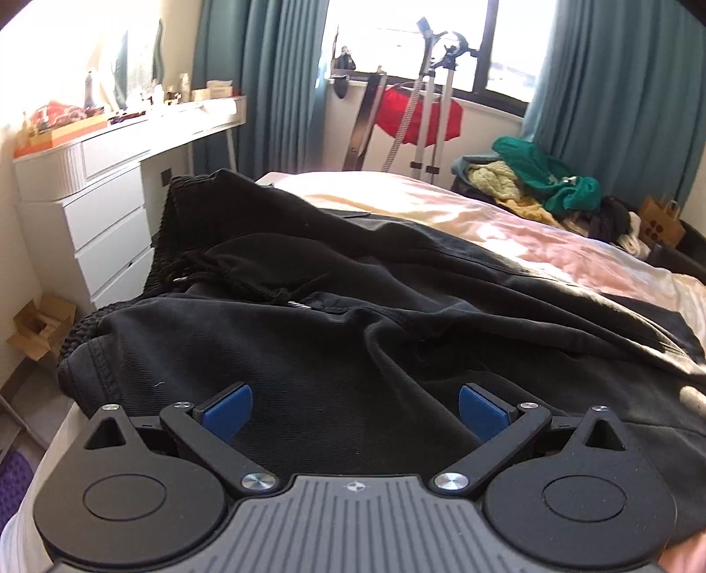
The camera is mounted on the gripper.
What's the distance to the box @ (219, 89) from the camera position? 134.3 cm
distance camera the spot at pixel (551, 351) 32.6 cm
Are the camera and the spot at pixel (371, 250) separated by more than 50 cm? no
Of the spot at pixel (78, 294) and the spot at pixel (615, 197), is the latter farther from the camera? yes
